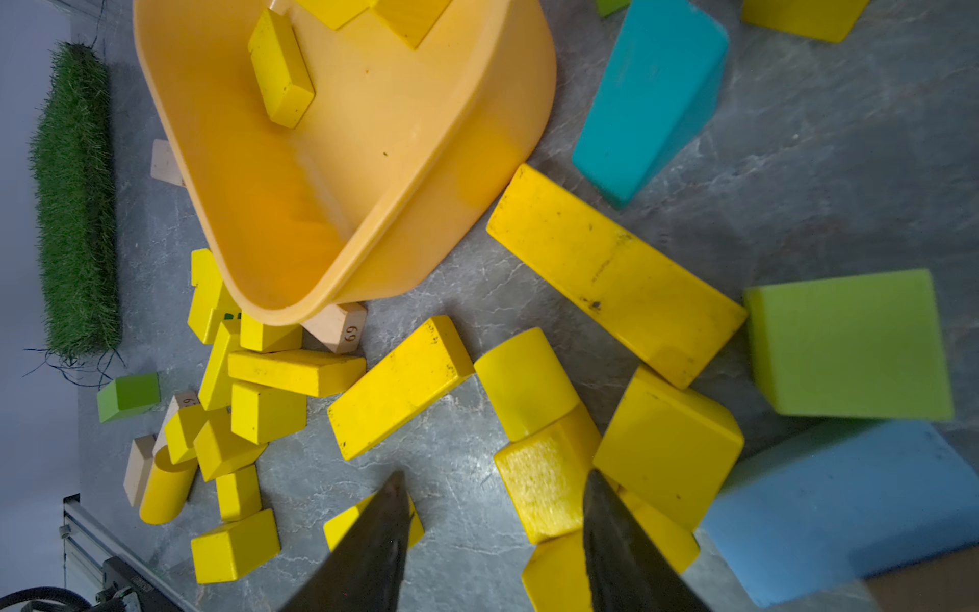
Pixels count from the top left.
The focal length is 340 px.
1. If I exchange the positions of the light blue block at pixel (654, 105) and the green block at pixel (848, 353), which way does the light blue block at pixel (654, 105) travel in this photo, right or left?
Right
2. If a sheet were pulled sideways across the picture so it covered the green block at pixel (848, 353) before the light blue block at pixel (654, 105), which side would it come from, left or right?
Right
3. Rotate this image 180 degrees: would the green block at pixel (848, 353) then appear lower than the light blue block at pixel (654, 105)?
No
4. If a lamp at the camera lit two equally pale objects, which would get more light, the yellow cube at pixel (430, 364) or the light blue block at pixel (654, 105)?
The light blue block
